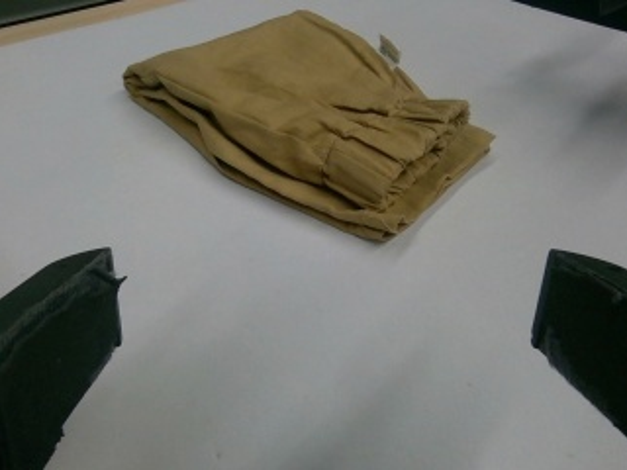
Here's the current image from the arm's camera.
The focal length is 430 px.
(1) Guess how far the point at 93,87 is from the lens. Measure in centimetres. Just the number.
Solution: 31.4
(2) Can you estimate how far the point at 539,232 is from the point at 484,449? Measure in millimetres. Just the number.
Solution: 137
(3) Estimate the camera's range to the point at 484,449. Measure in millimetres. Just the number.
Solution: 163
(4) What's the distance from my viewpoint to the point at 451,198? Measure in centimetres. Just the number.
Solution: 26.2
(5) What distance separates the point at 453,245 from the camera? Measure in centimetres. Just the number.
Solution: 23.5
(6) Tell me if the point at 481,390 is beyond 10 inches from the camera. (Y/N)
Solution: N
